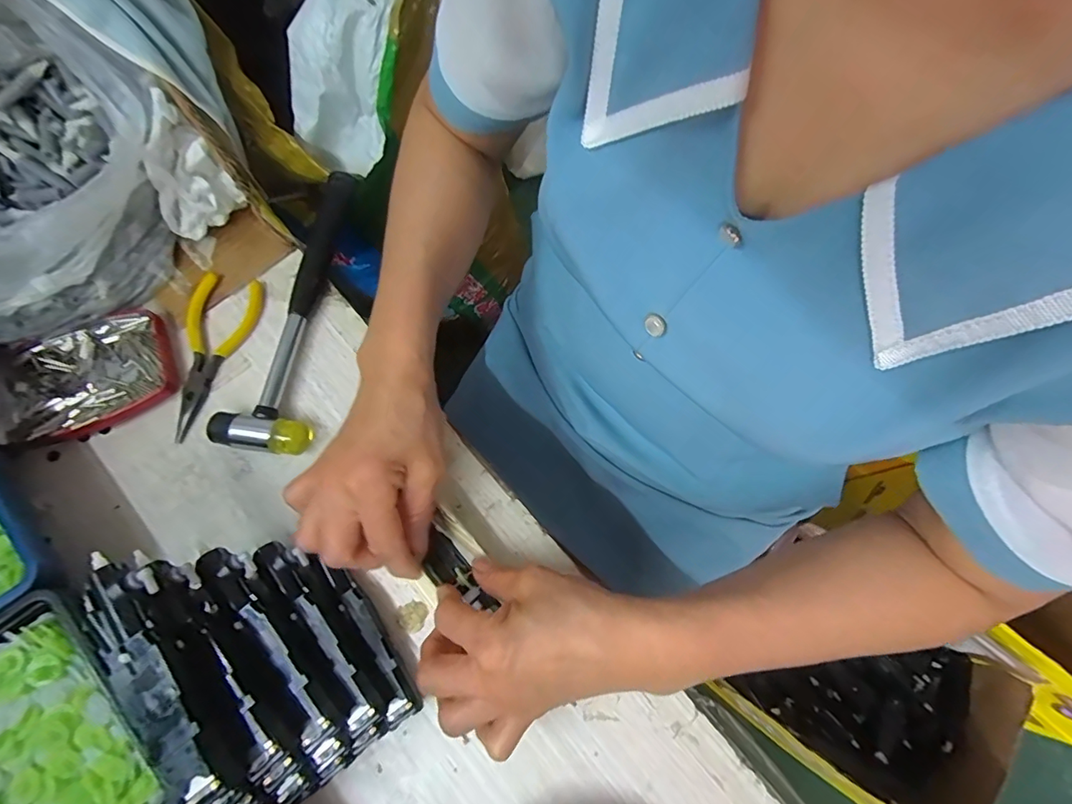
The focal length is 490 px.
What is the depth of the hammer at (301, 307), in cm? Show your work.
Edge pixels: (357, 181), (228, 446)
Physical size parallel to the image plane ≈ 22.3 cm
Apparent size = √((357 - 228)² + (446 - 181)²) = 295 px
Distance from the camera = focal length × physical size / apparent size = 490 × 22.3 / 295 = 37.0 cm
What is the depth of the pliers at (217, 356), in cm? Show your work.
Edge pixels: (258, 280), (176, 442)
Physical size parallel to the image plane ≈ 13.4 cm
Apparent size = √((258 - 176)² + (442 - 280)²) = 182 px
Distance from the camera = focal length × physical size / apparent size = 490 × 13.4 / 182 = 36.1 cm
